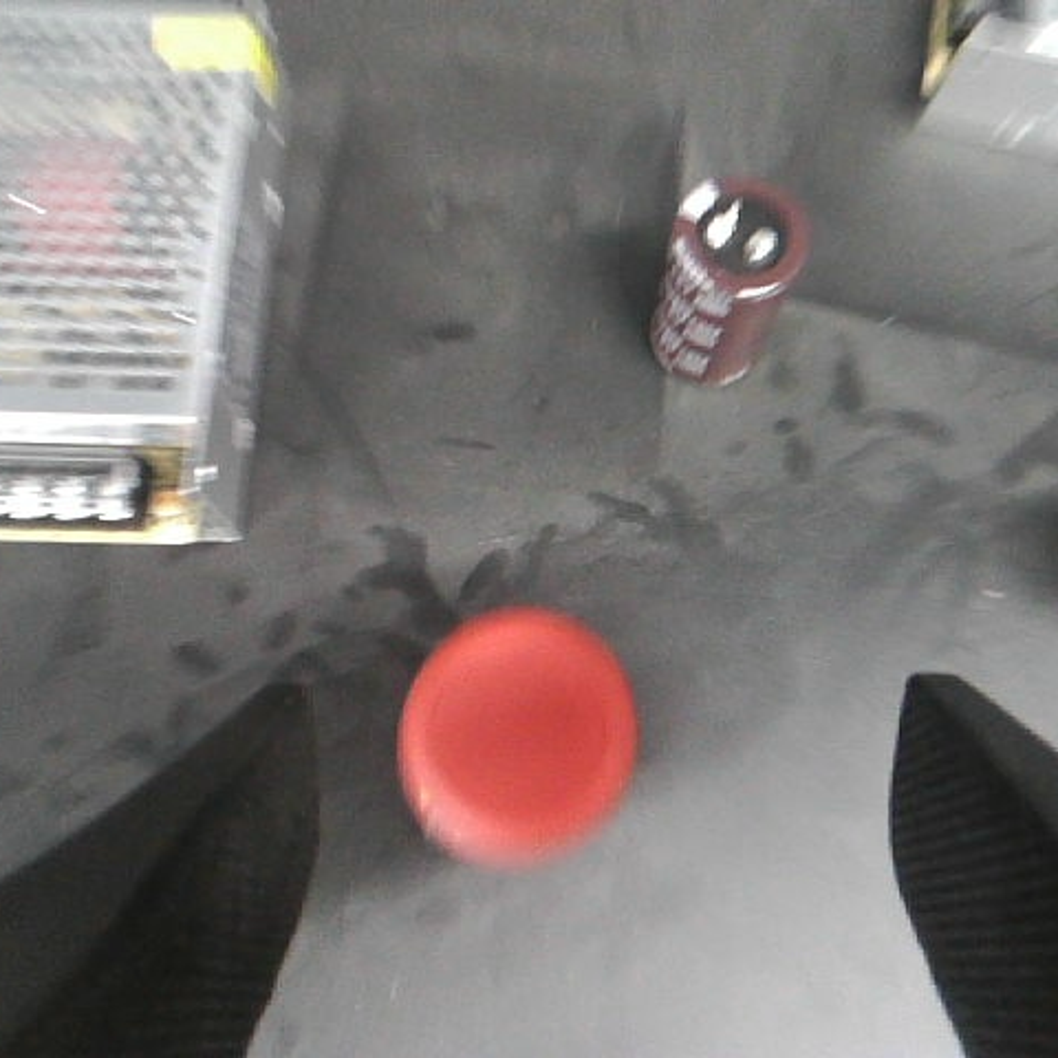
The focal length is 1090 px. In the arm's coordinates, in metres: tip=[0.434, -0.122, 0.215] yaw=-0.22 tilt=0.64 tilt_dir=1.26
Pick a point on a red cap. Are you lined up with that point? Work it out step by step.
Red cap: pixel (521, 735)
Spot straight below the gripper: (579, 755)
Gap right in the image ~ -0.010 m
Gap up in the image ~ 0.003 m
Image right, in the arm's axes = (cos(yaw), sin(yaw)) = (cos(-0.22), sin(-0.22)) = (0.976, -0.218)
Image up, in the arm's axes = (-sin(yaw), cos(yaw)) = (0.218, 0.976)
Move = gap right * image right + gap up * image up = -0.010 * (0.976, -0.218) + 0.003 * (0.218, 0.976) = (-0.009, 0.005) m
New position = tip + move = (0.434, -0.122) + (-0.009, 0.005) = (0.425, -0.117) m
Distance to move = sqrt((-0.009)**2 + 0.005**2) = 0.010 m
Lined up (within 0.02 m)? 0.010 < 0.02, so yes
